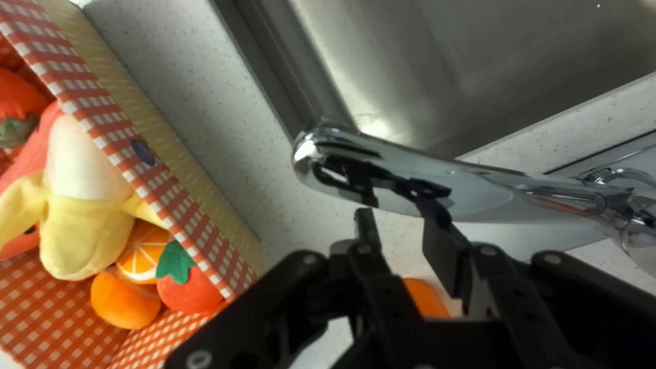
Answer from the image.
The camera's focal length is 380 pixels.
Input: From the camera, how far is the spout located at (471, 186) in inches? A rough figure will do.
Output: 6 inches.
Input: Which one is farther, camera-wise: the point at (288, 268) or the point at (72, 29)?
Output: The point at (72, 29).
